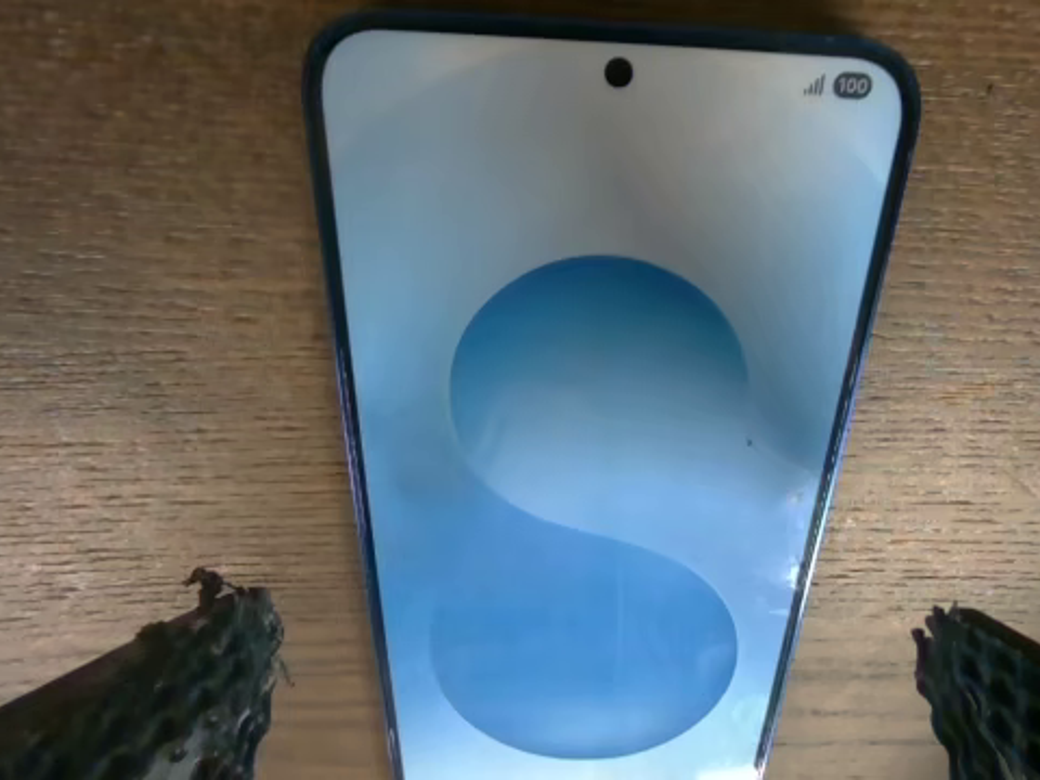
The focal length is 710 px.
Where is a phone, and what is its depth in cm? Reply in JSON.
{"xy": [609, 191], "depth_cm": 9.4}
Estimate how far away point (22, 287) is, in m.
0.103
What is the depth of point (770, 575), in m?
0.124
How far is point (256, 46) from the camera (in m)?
0.090
